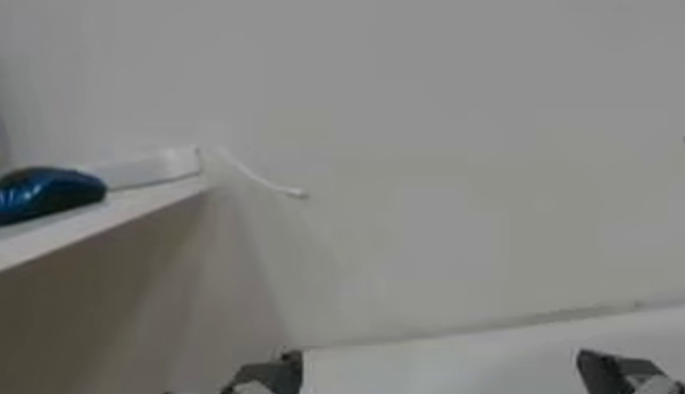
> Need to know if the point at [426, 363] is further from the camera than the point at [141, 309]. Answer yes or no.
no
> Note to self: check how much farther the point at [45, 82] is from the camera than the point at [507, 143].
10.4 cm
> Estimate the camera's range to the point at [359, 319].
73.4 cm
> What's the length of the vector from the point at [359, 319] to the point at [407, 353]?
7.4 cm
> Estimate the camera's range to the point at [420, 38].
66.4 cm
